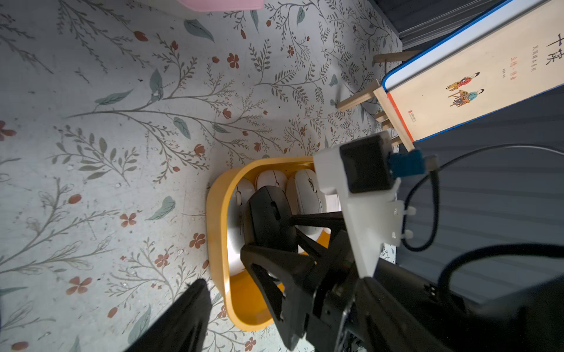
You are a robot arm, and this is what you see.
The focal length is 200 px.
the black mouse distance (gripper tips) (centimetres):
9.0
